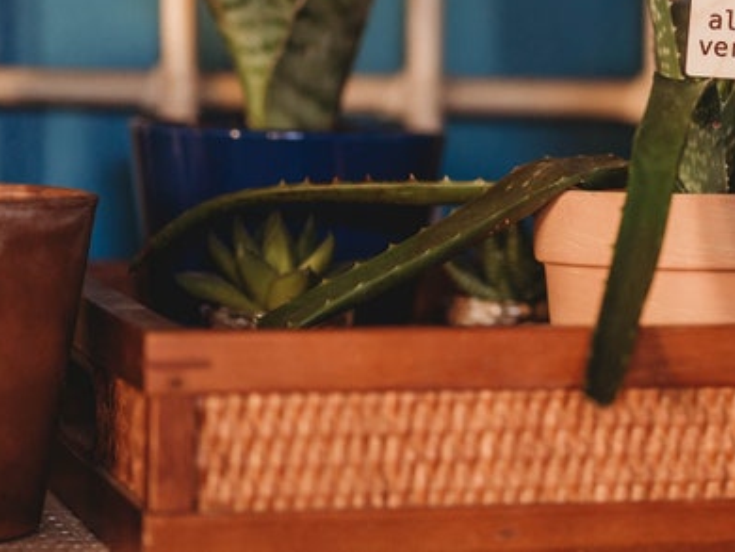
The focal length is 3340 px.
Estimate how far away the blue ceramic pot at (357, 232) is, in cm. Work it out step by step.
Opposite edges: (137, 214), (430, 218)
Actual span ≈ 11.1 cm
Span in the image = √((430 - 137)² + (218 - 214)²) = 293 px
Depth = focal length × actual span / span in the image = 3340 × 11.1 / 293 = 126.5 cm
